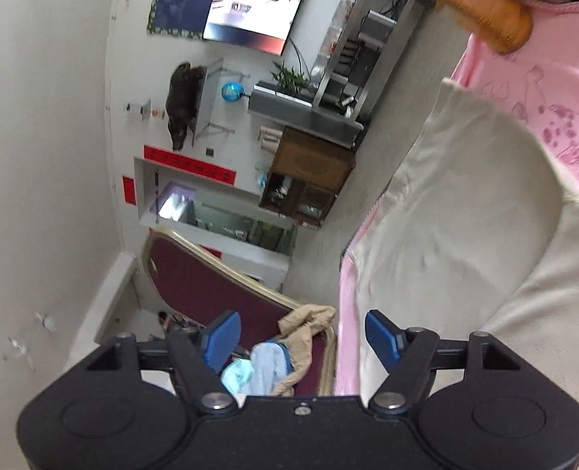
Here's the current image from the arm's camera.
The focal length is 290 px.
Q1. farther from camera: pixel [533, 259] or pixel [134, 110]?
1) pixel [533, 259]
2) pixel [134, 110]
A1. 2

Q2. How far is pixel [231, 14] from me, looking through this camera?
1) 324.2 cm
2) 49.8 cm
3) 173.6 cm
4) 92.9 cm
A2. 3

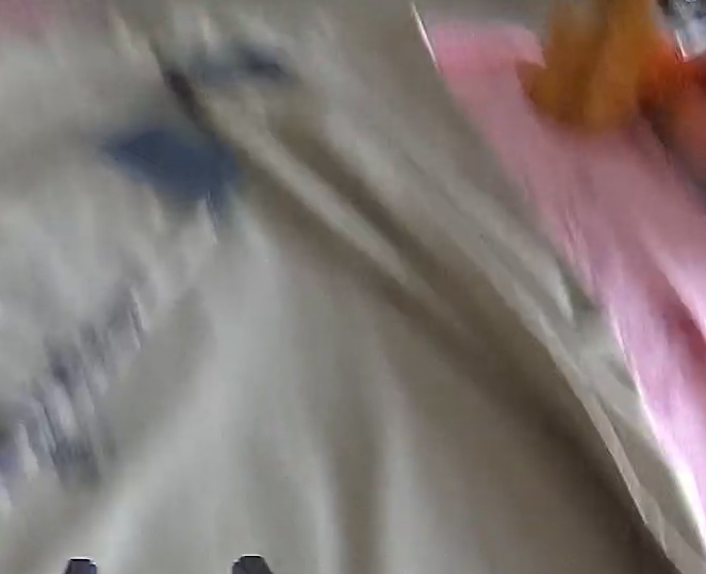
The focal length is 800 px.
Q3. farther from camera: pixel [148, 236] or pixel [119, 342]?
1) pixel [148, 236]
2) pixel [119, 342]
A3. 1

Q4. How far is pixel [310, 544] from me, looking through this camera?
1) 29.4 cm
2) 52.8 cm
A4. 1

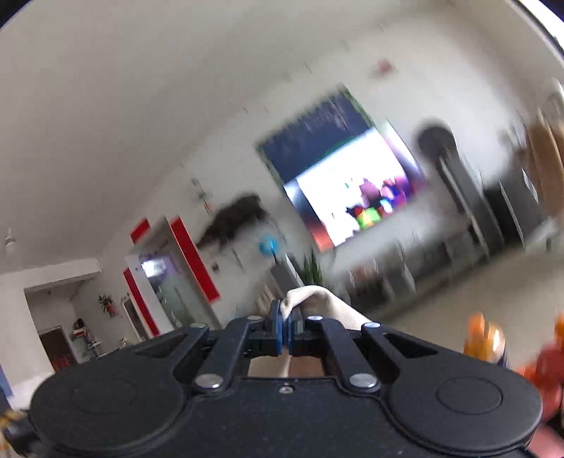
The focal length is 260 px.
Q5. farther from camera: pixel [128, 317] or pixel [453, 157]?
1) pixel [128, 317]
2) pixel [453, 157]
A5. 1

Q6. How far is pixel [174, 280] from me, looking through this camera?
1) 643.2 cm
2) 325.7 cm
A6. 2

